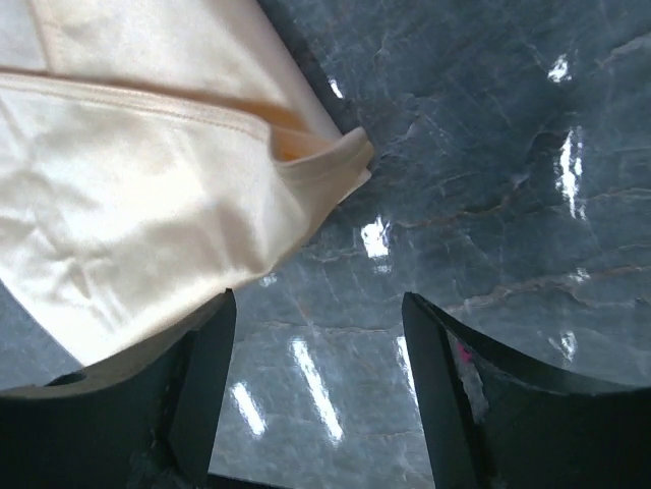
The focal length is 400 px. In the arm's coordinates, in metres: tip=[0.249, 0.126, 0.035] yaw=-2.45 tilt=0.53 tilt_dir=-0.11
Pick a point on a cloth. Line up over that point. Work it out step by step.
Cloth: pixel (173, 155)
Where the gripper would land: (339, 269)
Error right in the image ≈ -0.067 m
Error up in the image ≈ 0.045 m
Image right, in the arm's axes = (cos(yaw), sin(yaw)) = (cos(-2.45), sin(-2.45)) = (-0.770, -0.638)
Image up, in the arm's axes = (-sin(yaw), cos(yaw)) = (0.638, -0.770)
Move = error right · image right + error up · image up = -0.067 · (-0.770, -0.638) + 0.045 · (0.638, -0.770) = (0.080, 0.008) m
Goal = tip + move = (0.249, 0.126) + (0.080, 0.008) = (0.329, 0.134) m
Distance to move = √(0.080² + 0.008²) = 0.080 m
Lined up already (within 0.02 m)? 0.080 ≥ 0.02, so no
